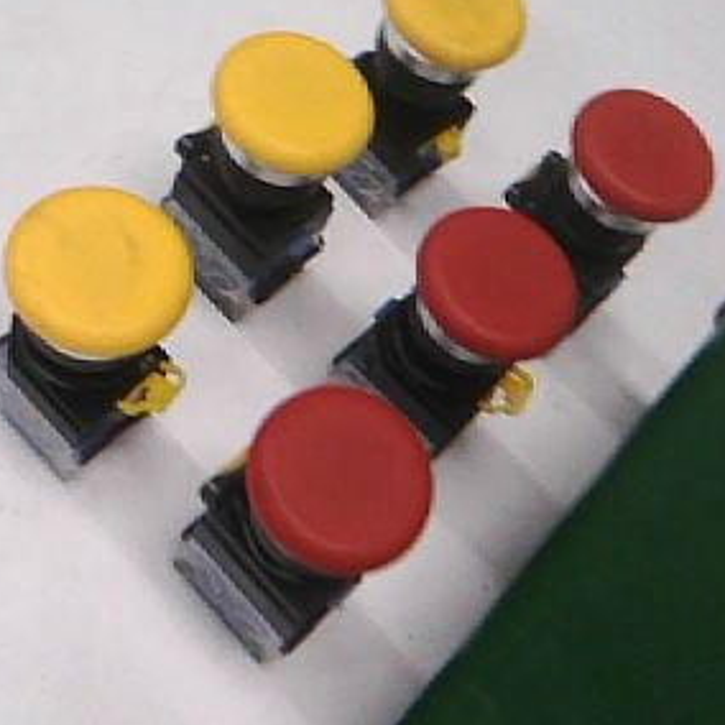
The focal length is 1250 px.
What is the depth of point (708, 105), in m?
0.426
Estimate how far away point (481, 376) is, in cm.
29.4
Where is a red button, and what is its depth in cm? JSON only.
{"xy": [340, 481], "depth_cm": 24.4}
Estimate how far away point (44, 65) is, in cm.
36.0
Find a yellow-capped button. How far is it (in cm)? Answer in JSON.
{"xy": [455, 1], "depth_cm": 31.1}
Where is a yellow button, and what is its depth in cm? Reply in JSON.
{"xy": [98, 261], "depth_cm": 25.1}
